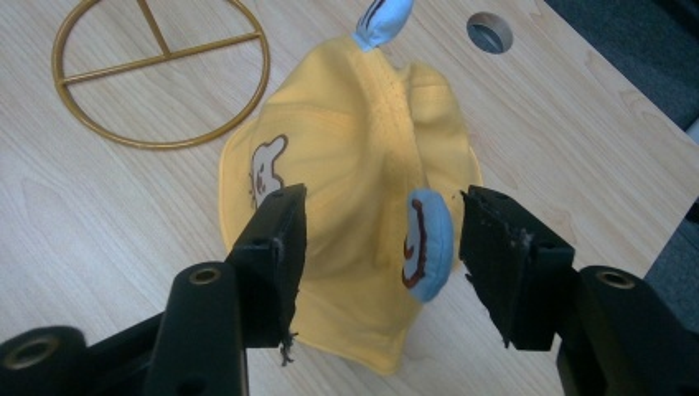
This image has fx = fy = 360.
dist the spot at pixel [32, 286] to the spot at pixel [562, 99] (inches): 17.9
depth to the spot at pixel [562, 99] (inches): 13.7
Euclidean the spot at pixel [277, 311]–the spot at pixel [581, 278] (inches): 2.4
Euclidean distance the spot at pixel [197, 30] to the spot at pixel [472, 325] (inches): 12.8
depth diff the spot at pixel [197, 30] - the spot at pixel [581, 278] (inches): 9.1
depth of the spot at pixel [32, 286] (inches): 8.9
